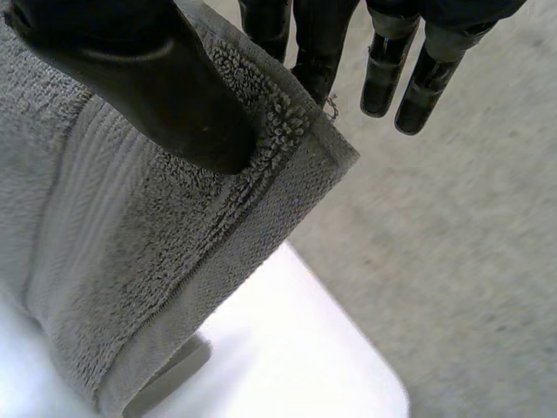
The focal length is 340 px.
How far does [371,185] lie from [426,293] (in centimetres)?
23.0

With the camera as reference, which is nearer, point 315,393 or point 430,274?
point 315,393

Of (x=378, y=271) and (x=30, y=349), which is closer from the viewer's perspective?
(x=30, y=349)

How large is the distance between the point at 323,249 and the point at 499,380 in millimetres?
388

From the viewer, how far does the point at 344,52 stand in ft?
2.22

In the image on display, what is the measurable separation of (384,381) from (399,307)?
13.8 cm

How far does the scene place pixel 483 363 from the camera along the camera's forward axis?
0.61 metres

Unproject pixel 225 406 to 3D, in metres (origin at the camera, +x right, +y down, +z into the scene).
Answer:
(-0.056, 0.227, 0.386)

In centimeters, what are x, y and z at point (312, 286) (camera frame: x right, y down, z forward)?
(7.3, 16.1, 69.0)

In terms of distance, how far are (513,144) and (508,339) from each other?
33.8 centimetres

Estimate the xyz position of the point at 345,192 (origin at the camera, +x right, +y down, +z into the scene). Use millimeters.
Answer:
(142, -27, 695)

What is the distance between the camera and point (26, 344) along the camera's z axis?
0.33 meters

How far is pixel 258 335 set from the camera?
1.634ft

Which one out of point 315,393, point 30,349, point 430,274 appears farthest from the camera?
point 430,274

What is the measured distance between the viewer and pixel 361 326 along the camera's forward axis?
2.285ft

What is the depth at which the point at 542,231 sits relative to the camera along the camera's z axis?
0.56 meters

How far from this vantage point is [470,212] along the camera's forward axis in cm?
60.7

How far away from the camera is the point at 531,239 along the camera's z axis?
1.878 ft

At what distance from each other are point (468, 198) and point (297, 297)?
1.162 ft

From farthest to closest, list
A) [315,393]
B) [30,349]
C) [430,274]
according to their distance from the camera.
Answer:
[430,274] → [315,393] → [30,349]

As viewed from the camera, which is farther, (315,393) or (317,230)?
(317,230)

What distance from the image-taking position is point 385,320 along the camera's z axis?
26.70 inches

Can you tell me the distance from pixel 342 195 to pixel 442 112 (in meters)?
0.24
